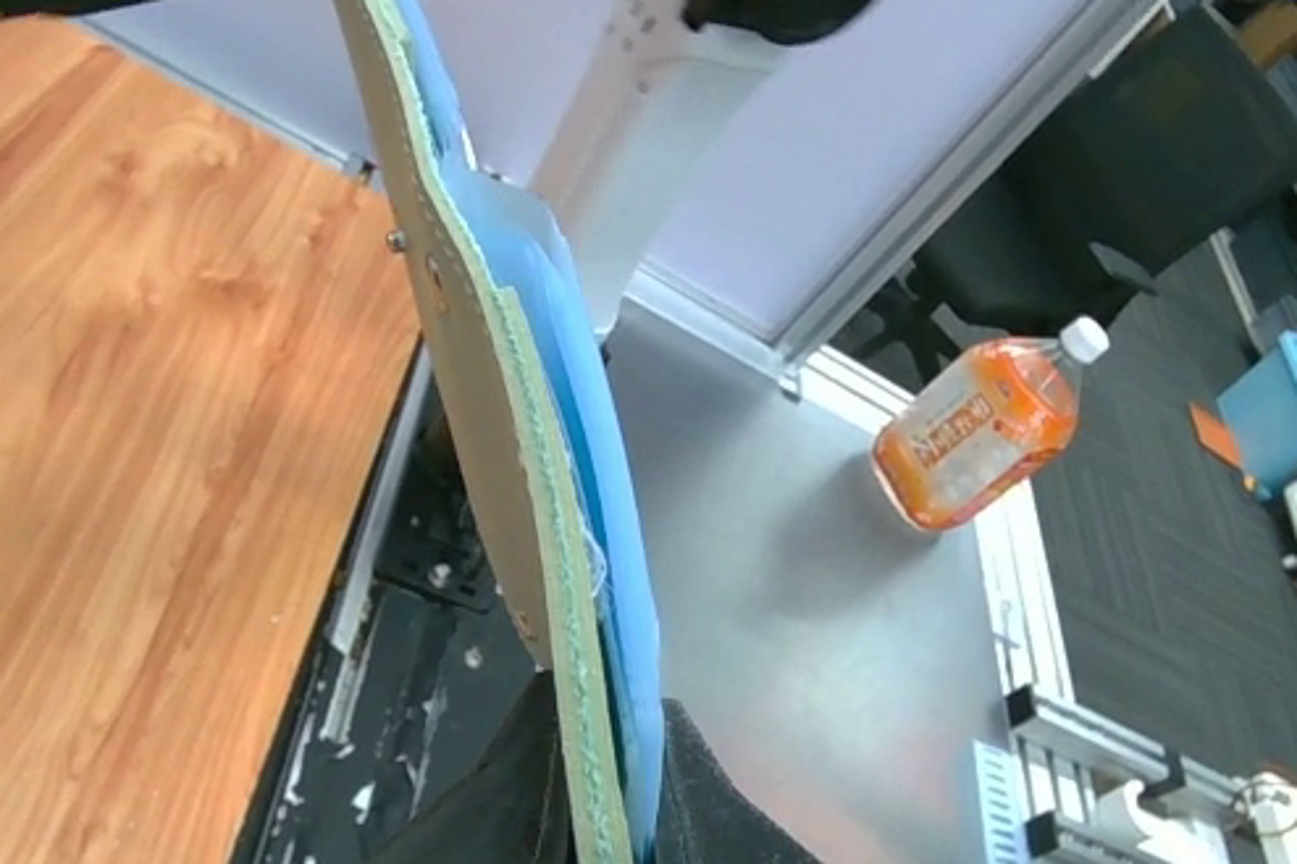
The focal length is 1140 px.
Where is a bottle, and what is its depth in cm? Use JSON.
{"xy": [978, 432], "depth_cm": 86.6}
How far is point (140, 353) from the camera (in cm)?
62.0
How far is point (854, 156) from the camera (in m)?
0.84
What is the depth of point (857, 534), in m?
0.90
